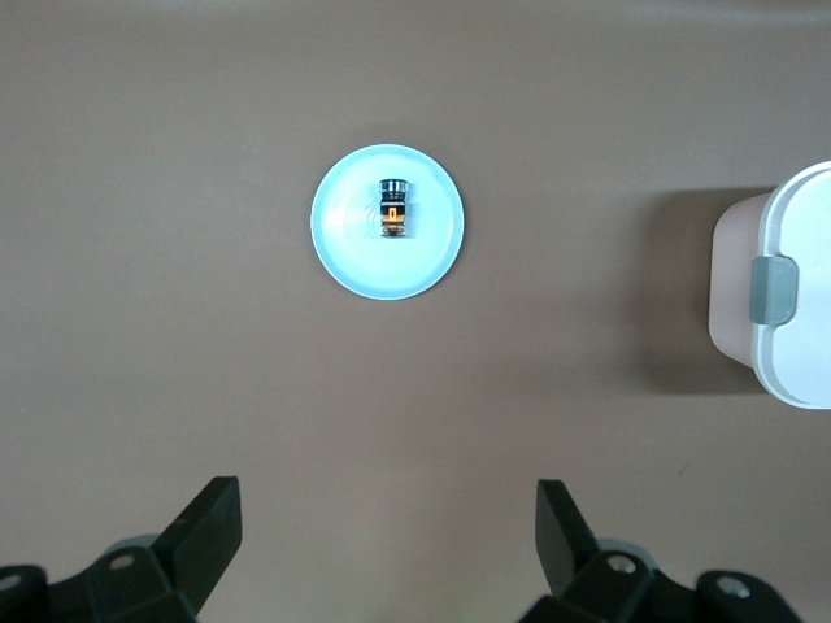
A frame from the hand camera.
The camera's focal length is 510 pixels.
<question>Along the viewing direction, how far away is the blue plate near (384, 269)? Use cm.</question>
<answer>63.0cm.</answer>
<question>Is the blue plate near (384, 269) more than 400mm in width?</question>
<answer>no</answer>
